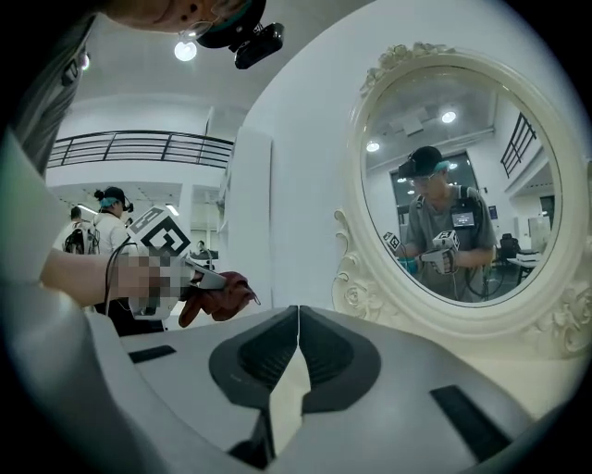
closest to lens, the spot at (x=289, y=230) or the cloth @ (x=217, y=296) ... The cloth @ (x=217, y=296)
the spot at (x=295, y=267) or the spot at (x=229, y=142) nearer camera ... The spot at (x=295, y=267)
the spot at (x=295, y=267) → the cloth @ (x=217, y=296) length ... 41.0 cm
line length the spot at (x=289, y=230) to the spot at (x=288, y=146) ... 49.5 cm
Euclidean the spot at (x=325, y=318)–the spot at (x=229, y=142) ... 448.4 cm
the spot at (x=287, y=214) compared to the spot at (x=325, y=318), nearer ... The spot at (x=325, y=318)
